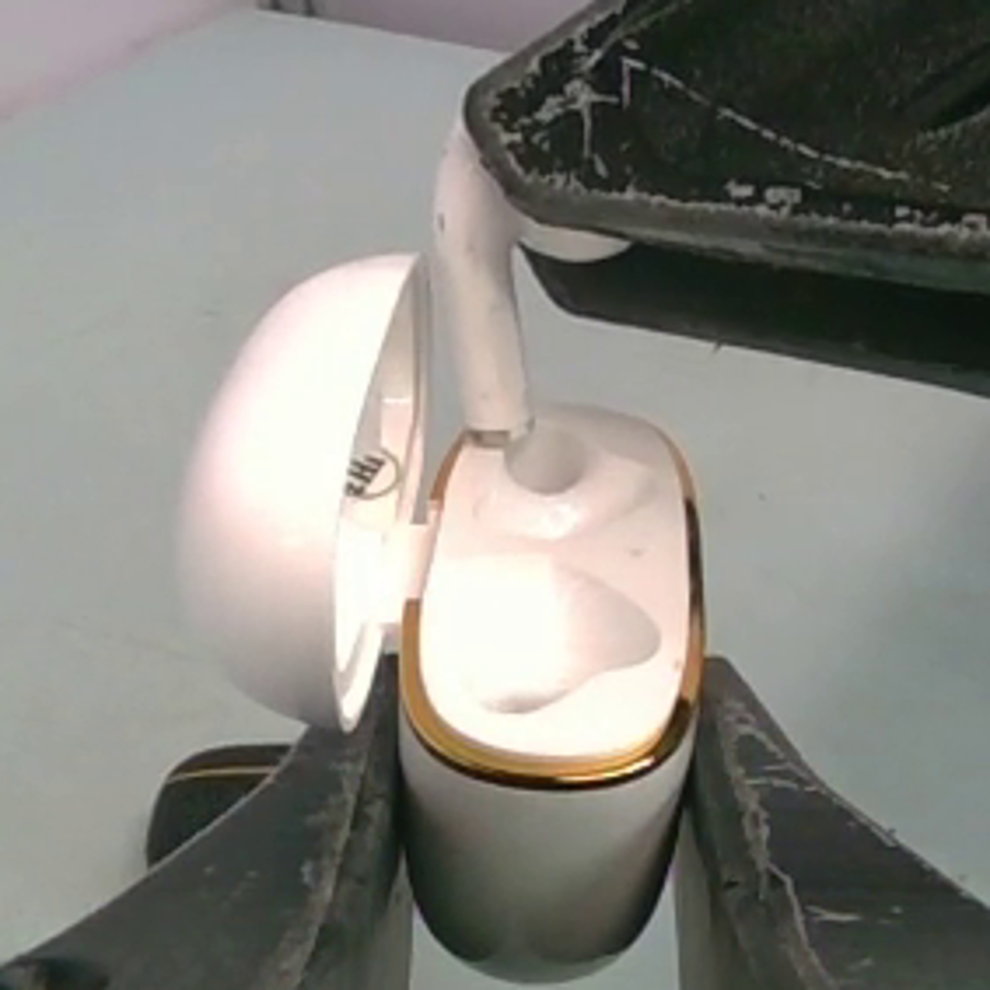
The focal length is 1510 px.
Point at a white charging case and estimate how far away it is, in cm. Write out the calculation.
Position in the image: (519, 571)
Endpoints: (263, 321), (671, 838)
Size in pixels = √((671 − 263)² + (838 − 321)²) = 659 px
Actual size ≈ 4.9 cm
Depth = focal length × actual size / size in pixels = 1510 × 4.9 / 659 = 11.2 cm
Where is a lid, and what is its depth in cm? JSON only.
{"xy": [302, 470], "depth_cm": 10.1}
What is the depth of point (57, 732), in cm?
43.9
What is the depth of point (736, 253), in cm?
12.1
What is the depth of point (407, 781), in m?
0.111
